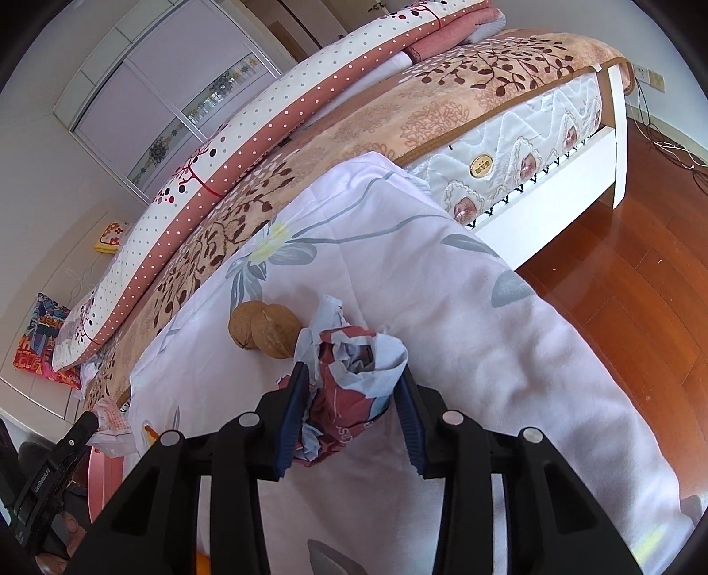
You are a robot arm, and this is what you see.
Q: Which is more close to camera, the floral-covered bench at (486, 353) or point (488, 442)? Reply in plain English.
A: The nearer to the camera, of the floral-covered bench at (486, 353) and point (488, 442), is point (488, 442).
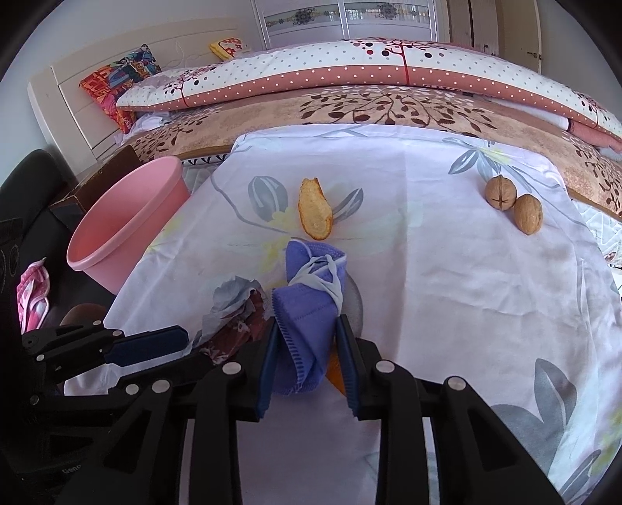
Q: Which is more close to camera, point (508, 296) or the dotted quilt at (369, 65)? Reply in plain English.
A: The nearer to the camera, of point (508, 296) and the dotted quilt at (369, 65), is point (508, 296).
